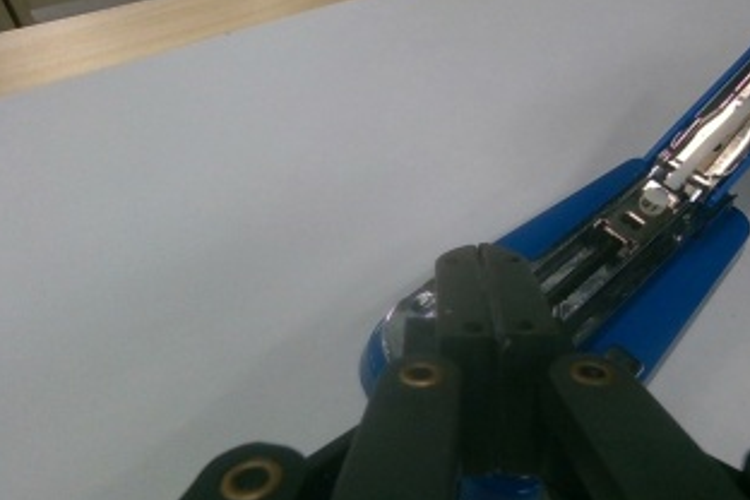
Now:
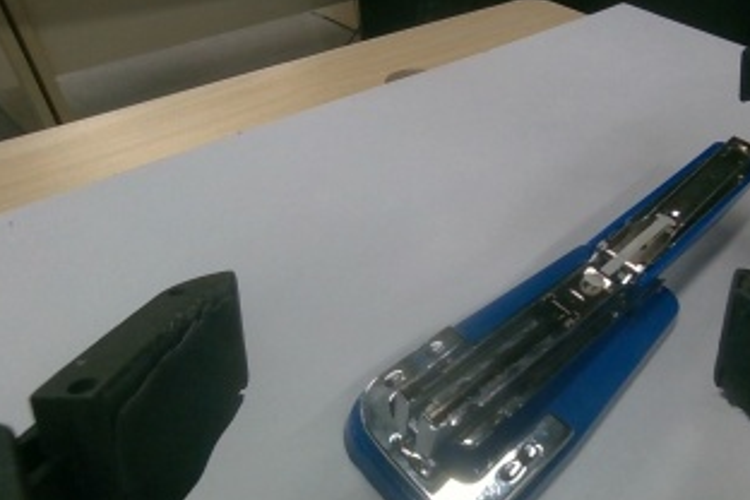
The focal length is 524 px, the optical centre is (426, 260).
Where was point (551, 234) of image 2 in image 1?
[592, 150]
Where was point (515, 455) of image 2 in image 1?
hidden
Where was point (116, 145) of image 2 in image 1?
[84, 51]
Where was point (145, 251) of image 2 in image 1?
[114, 160]
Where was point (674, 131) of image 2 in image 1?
[723, 44]
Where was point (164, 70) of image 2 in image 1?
hidden
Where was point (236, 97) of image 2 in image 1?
[223, 3]
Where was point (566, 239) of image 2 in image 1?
[609, 156]
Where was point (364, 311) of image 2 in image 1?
[377, 231]
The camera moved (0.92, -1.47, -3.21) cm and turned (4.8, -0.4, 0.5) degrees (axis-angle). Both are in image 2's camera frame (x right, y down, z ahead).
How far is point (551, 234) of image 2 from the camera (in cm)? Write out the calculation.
Same point in image 1: (592, 150)
Lens distortion: small
Without the rotation = (592, 150) rotated by (-4.8, 0.4, -0.5) degrees = (593, 194)
Shift in x = 593 − 551 = 42 px
Pixels from centre = 593 − 426 = 167 px
Depth = (focal length × move right − pixels from centre × move ahead) / shift = (524 × 0.92 − 167 × (-3.21)) / 42 = (482.08 − (-536.07)) / 42 = 1018.15 / 42 = 24.2 cm
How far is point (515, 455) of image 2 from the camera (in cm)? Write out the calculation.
Same point in image 1: hidden, so can't triangulate
Depth by eye ≈ 14.7 cm
